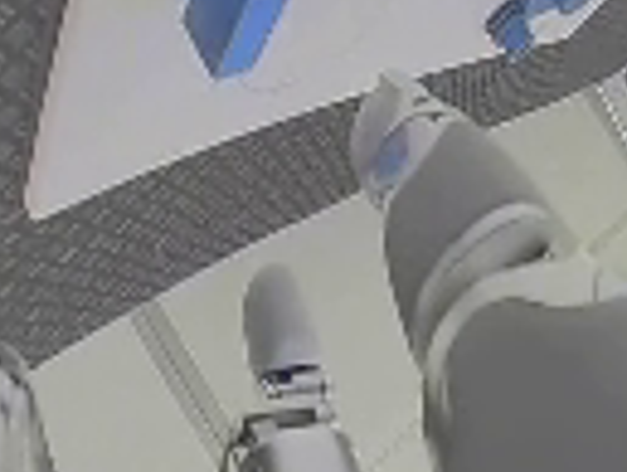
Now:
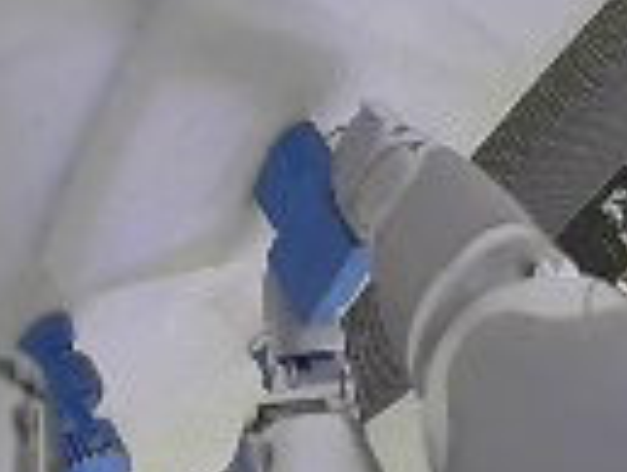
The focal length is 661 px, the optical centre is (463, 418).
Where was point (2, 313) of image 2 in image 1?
out of view
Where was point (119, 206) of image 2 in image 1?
out of view
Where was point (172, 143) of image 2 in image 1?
out of view
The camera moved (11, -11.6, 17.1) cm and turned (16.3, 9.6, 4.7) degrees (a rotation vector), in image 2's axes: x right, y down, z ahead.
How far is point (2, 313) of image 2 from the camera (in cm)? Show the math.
Match in image 1: out of view, so can't triangulate
Depth by eye ≈ 10.4 cm
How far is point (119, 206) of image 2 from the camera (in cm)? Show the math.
Match in image 1: out of view, so can't triangulate
Depth by eye ≈ 11.0 cm
